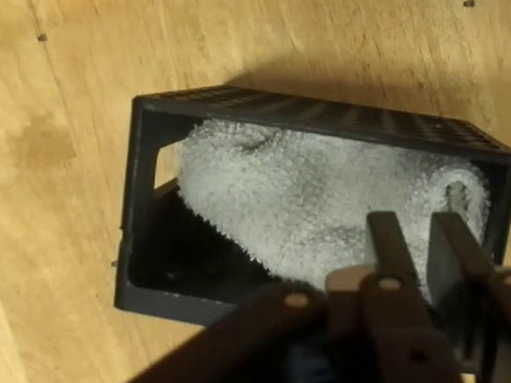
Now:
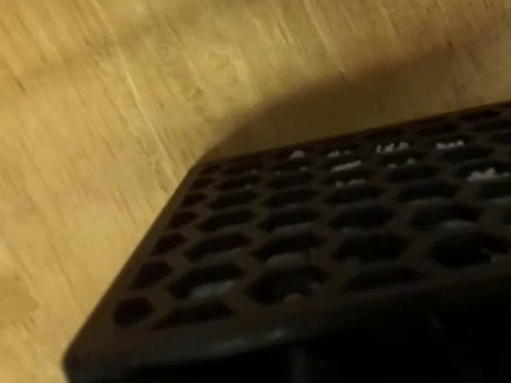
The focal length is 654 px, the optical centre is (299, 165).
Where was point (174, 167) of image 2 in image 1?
[178, 83]
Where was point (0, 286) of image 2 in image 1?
[56, 138]
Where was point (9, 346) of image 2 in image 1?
[52, 178]
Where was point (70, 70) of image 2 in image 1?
[127, 8]
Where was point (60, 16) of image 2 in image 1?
out of view
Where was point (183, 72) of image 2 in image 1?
[195, 22]
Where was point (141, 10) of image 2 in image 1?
out of view
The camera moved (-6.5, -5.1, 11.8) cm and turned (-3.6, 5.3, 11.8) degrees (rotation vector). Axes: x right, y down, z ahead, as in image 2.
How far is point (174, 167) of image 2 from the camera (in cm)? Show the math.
Same point in image 1: (178, 83)
Lens distortion: small
Without the rotation = (178, 83) rotated by (3.6, -5.3, -11.8) degrees = (94, 73)
Shift in y = 73 - 167 = -94 px
Pixels from centre = 73 - 165 = -92 px
Depth = (focal length * move down - pixels from centre * move ahead) / shift = (654 * (-5.1) - (-92) * 11.8) / (-94) = (-3335.4 - (-1085.6)) / (-94) = -2249.8 / (-94) = 23.9 cm
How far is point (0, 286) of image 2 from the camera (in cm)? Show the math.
Same point in image 1: (56, 138)
Lens distortion: small
Without the rotation = (56, 138) rotated by (3.6, -5.3, -11.8) degrees = (-20, 154)
Shift in y = 154 - 286 = -132 px
Pixels from centre = 154 - 165 = -11 px
Depth = (focal length * move down - pixels from centre * move ahead) / shift = (654 * (-5.1) - (-11) * 11.8) / (-132) = (-3335.4 - (-129.8)) / (-132) = -3205.6 / (-132) = 24.3 cm
